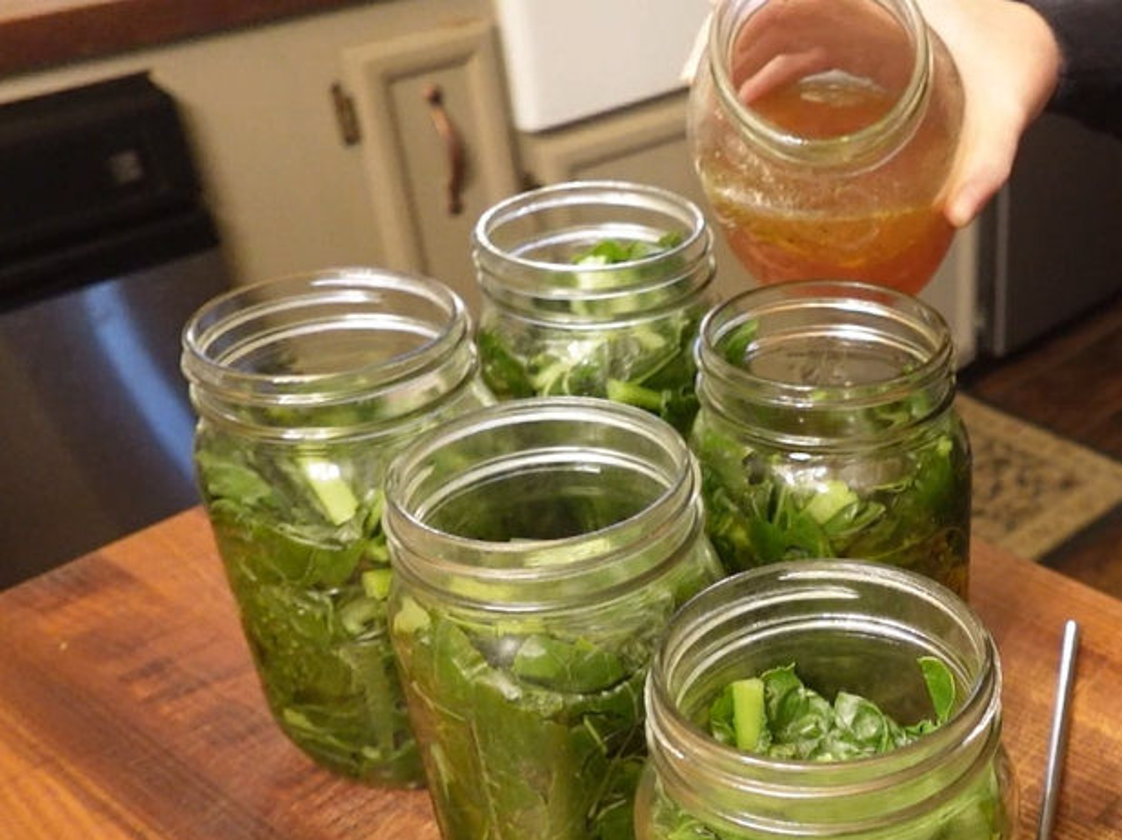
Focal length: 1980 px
Input: Can you tell how far the jar rim at (821, 777) is from the camera in inches? Leave out the unit.
Output: 18.7
Input: How long is the jar filled with greens at (320, 484) at its longest point in inches? Leave out the unit.
Output: 5.6
Input: Checking: how far is the jar rim at (821, 777) from the jar filled with greens at (320, 484) in inches? Leave out the unit.
Output: 7.2
Input: How wide must the gripper open to fit around the jar filled with greens at (320, 484) in inches? Leave out the unit.
Output: 3.4
Input: Not the length, the width: how wide is the jar rim at (821, 777) in inches? Leave out the unit.
Output: 3.4
